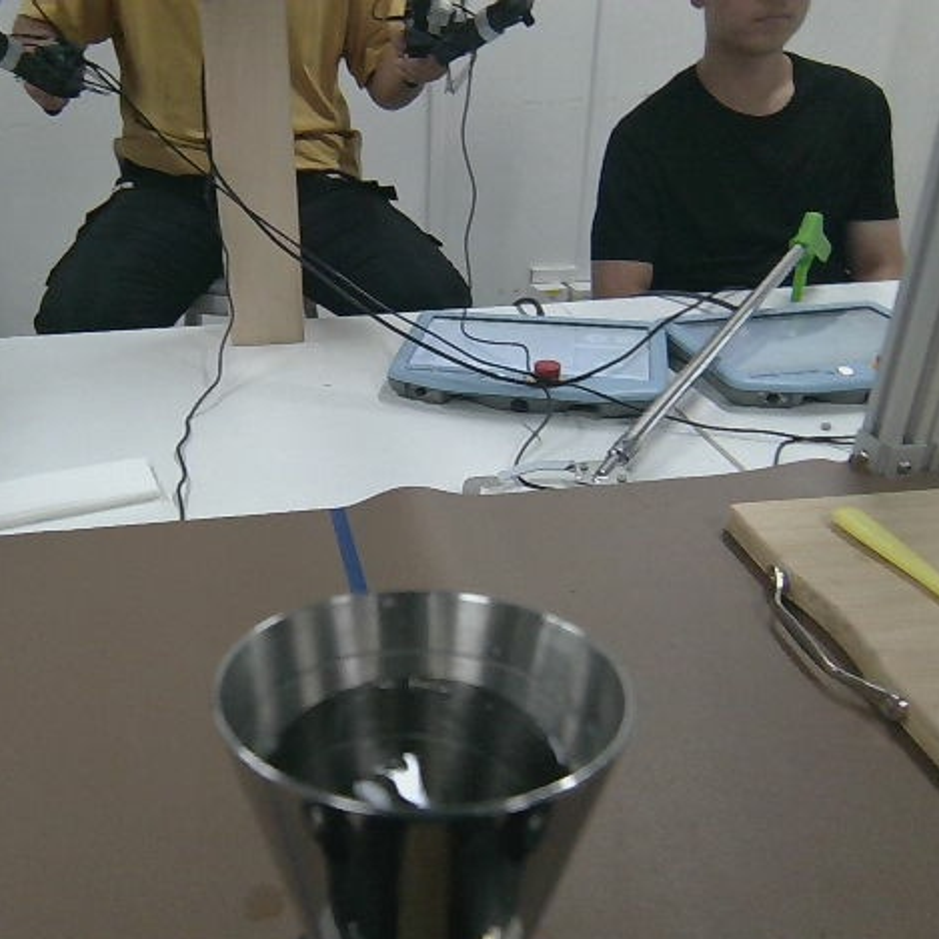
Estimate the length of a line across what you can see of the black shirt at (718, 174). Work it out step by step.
Real size ≈ 44.8 cm
Edges: (602, 182), (892, 163)
Apparent size = √((892 − 602)² + (182 − 163)²) = 291 px
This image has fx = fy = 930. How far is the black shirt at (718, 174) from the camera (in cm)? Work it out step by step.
Depth = focal length × real size / apparent size = 930 × 44.8 / 291 = 143.2 cm
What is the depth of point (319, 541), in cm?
58.1
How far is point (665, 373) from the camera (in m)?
0.986
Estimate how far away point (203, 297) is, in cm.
146.0
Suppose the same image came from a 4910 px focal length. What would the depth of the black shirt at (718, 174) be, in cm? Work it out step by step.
Depth = focal length × real size / apparent size = 4910 × 44.8 / 291 = 755.9 cm
